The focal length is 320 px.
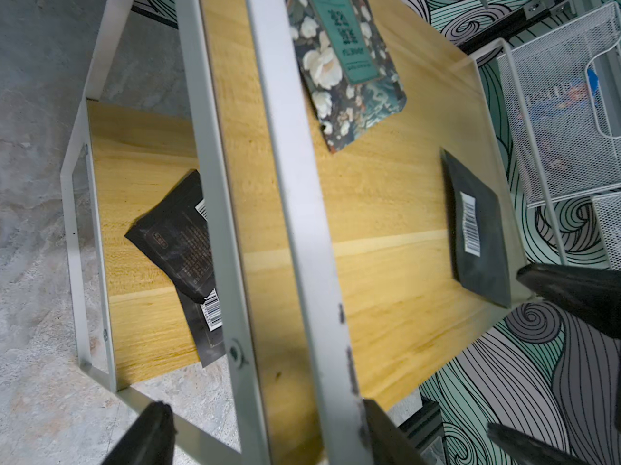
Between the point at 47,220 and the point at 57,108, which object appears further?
the point at 57,108

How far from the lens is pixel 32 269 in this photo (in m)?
0.290

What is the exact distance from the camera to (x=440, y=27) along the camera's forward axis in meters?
0.702

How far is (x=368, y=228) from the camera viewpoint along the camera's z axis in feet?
0.446

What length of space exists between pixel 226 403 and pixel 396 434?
406 mm

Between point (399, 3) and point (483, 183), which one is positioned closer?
point (399, 3)

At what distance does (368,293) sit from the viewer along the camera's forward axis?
12.7 cm

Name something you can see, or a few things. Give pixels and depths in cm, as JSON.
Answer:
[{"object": "black barcode tea bag", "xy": [475, 226], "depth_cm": 23.1}, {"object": "teal flowered tea bag", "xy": [342, 57], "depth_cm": 13.4}]

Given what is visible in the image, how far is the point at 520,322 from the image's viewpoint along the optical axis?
2.410ft

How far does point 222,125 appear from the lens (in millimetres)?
90

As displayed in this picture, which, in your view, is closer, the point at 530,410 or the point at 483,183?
the point at 483,183

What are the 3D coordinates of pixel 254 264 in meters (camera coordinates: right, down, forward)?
(-0.016, 0.008, 0.089)

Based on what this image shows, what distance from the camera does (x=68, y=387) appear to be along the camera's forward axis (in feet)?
0.968

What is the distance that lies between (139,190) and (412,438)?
748 millimetres

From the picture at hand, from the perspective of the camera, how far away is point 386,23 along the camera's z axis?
0.621 feet

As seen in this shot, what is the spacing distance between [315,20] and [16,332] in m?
0.365

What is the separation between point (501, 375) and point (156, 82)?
858mm

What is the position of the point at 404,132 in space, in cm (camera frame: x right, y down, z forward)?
(4.7, -4.9, 17.8)
